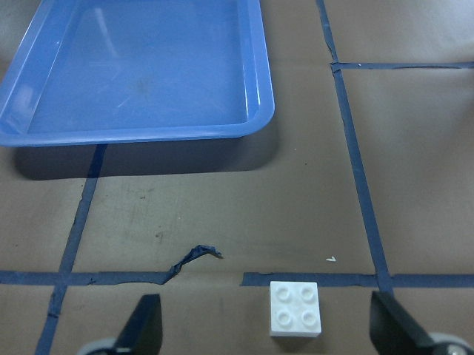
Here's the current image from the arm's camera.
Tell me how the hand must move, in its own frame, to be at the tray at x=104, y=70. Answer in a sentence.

Shift 0.164 m to the left, 0.153 m up and 0.248 m forward.

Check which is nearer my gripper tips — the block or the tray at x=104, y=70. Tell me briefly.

Closer one's the block.

